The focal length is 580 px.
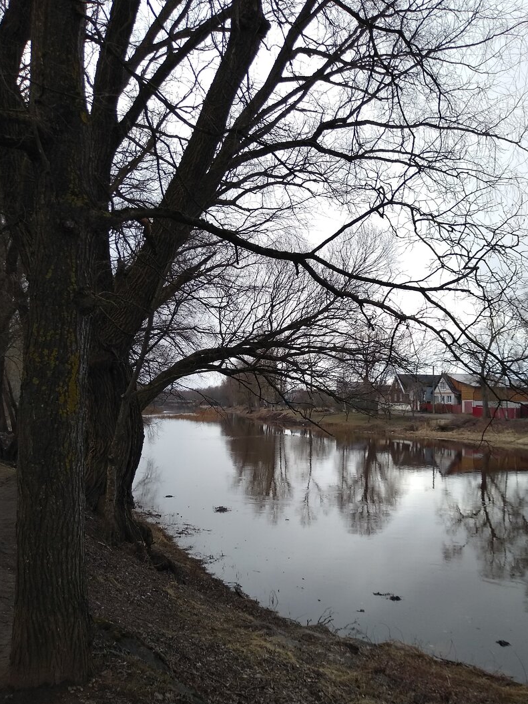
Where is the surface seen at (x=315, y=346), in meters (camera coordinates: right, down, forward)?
(0.77, -0.08, 8.72)

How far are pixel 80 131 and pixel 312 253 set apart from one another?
5.34 feet

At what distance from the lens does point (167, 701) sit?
3840mm

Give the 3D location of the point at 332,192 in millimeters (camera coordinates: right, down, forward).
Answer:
(885, -2050, 7502)

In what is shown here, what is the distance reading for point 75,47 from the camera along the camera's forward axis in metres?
3.61

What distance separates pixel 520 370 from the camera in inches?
149

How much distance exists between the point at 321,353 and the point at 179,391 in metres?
4.20

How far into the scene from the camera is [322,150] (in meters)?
6.49

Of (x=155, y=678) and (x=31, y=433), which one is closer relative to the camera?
(x=31, y=433)

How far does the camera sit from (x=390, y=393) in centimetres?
833

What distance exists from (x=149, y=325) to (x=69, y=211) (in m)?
4.54

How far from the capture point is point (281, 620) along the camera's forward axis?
9737 mm

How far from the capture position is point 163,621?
629 centimetres

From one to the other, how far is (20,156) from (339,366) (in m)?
4.93

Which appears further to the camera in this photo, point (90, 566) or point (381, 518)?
point (381, 518)

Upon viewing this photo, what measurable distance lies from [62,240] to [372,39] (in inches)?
95.9

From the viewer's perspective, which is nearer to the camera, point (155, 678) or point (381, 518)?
point (155, 678)

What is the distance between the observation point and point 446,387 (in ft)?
213

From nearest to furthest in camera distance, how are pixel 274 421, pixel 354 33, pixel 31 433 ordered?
1. pixel 31 433
2. pixel 354 33
3. pixel 274 421

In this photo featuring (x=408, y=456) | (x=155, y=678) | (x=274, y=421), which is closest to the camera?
(x=155, y=678)

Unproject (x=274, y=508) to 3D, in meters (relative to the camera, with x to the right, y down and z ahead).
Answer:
(0.36, 5.22, 19.16)

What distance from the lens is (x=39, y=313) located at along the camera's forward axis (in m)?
3.47

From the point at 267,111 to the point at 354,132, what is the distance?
2.21 meters
